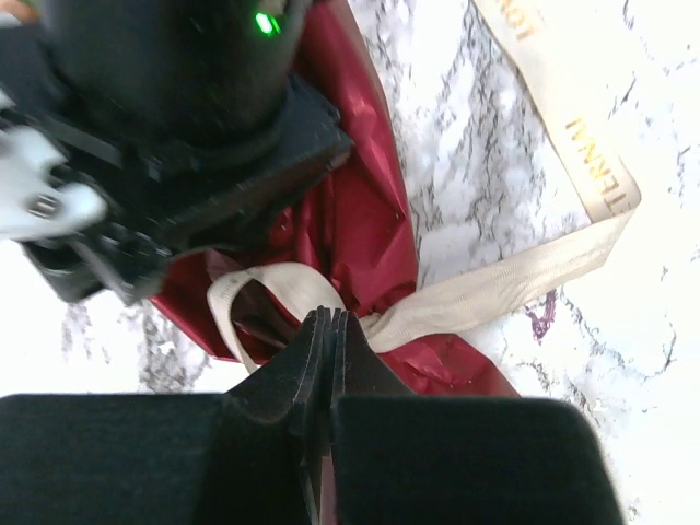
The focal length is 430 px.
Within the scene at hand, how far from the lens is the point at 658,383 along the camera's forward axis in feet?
0.678

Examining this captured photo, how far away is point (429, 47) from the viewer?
226mm

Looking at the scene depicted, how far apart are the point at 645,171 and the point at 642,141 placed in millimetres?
15

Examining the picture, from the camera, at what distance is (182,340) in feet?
0.770

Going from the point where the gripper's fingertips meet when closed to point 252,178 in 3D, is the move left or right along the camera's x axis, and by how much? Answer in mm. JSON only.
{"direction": "left", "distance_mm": 20}

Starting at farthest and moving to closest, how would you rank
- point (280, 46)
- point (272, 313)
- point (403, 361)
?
point (272, 313)
point (403, 361)
point (280, 46)

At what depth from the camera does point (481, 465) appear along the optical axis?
0.099 feet

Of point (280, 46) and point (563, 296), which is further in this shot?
point (563, 296)

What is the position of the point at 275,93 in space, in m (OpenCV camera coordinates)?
(-0.020, -0.044, 0.109)

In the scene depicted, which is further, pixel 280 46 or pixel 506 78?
pixel 506 78

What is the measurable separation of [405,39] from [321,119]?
0.402 ft

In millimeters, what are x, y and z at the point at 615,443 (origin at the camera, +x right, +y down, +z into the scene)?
(128, 86, 208)

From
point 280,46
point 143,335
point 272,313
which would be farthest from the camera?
point 143,335

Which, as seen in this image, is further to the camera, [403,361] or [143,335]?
[143,335]

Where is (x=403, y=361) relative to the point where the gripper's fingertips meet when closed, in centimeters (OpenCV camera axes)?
(2.8, 2.1, 3.2)

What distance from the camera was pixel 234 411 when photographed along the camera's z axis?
1.45 inches

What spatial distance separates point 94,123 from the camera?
94 millimetres

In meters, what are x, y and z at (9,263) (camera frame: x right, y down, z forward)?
(-0.202, -0.003, 0.249)

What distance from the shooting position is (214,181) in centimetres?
10.7

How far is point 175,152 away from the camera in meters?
0.100

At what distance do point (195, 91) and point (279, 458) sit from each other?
75mm

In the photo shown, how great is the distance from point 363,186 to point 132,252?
109 millimetres

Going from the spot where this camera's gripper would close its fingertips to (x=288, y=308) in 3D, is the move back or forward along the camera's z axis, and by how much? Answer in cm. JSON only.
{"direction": "forward", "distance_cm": 3.5}

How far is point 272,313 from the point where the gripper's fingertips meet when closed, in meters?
0.065

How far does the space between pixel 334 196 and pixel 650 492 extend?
207 mm

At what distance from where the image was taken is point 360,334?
4.62 inches

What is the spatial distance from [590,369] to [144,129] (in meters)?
0.216
